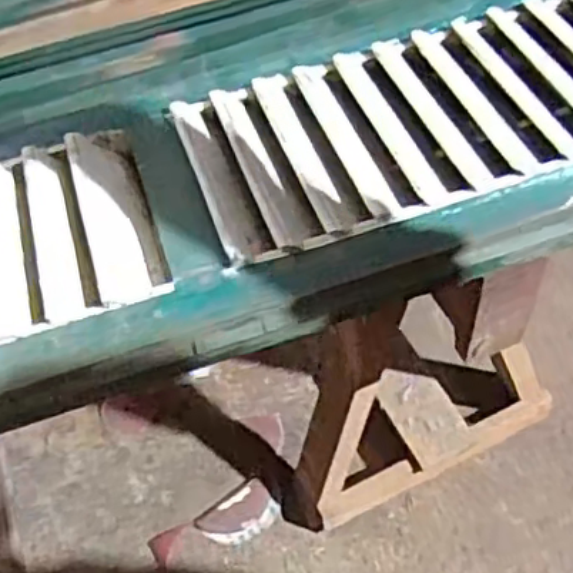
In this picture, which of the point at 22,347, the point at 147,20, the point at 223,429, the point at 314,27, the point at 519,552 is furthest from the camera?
the point at 223,429

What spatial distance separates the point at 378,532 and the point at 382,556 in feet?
0.142

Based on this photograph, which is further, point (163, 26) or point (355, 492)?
point (355, 492)

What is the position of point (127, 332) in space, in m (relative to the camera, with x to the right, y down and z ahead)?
(-0.122, 0.035, 0.636)

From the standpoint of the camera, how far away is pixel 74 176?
0.758 m

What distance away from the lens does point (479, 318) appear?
37.81 inches

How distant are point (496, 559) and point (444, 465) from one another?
172 millimetres

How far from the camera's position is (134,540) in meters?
1.425

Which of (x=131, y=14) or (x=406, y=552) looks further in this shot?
(x=406, y=552)

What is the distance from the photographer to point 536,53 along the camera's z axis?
2.761 feet

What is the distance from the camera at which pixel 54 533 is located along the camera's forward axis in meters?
1.427

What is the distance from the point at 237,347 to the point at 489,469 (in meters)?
0.931

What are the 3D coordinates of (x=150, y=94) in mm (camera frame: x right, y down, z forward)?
(-138, -194, 836)

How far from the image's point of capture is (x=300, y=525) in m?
1.439

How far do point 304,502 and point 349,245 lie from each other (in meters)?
0.832

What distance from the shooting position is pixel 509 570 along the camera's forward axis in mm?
1322

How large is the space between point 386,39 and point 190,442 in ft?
2.923

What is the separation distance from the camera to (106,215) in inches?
29.07

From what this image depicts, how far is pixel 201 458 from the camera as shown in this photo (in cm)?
149.9

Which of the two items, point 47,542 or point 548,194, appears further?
point 47,542

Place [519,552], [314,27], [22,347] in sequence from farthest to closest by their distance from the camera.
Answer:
[519,552]
[314,27]
[22,347]

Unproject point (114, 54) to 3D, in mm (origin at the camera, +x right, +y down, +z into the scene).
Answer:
(-223, -300, 1068)

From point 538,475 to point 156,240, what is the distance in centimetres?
96.2
